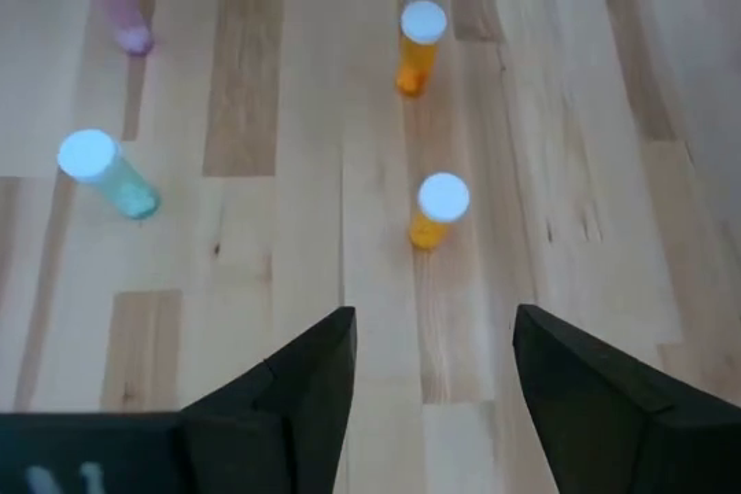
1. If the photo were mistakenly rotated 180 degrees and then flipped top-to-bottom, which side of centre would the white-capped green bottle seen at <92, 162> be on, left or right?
Right.
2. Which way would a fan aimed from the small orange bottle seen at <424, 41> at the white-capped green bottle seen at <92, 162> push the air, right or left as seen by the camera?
Left.
